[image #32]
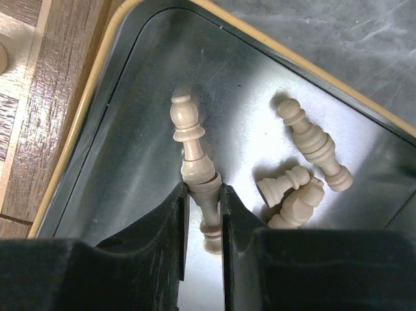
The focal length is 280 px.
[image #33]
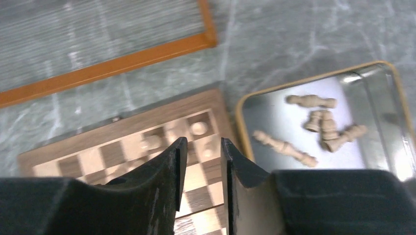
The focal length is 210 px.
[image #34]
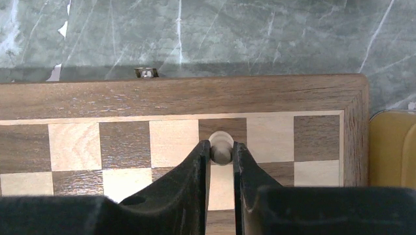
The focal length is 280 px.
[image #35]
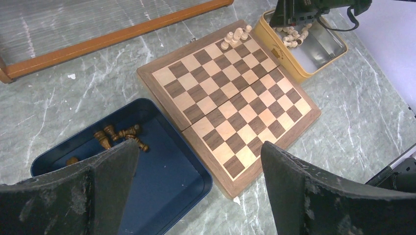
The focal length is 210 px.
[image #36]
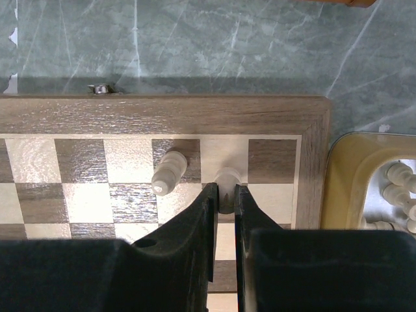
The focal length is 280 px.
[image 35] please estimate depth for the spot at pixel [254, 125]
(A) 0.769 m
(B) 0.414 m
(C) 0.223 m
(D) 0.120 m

B

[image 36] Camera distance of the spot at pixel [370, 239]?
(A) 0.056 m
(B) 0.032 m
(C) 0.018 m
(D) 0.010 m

B

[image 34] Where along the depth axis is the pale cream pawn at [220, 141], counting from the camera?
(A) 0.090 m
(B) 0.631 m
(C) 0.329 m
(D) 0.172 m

D

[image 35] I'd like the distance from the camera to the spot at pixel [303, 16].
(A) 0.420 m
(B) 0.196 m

A

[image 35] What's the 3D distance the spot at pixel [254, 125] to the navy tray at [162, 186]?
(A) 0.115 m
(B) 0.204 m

B

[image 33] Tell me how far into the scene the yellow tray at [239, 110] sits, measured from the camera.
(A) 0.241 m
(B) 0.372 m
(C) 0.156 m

A

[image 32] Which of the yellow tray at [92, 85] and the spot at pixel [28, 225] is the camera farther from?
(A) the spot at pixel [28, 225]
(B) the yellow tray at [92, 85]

A

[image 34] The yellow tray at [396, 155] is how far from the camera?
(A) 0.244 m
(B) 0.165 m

B

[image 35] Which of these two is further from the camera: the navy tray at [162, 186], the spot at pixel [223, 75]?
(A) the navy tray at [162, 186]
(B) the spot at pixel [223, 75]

B

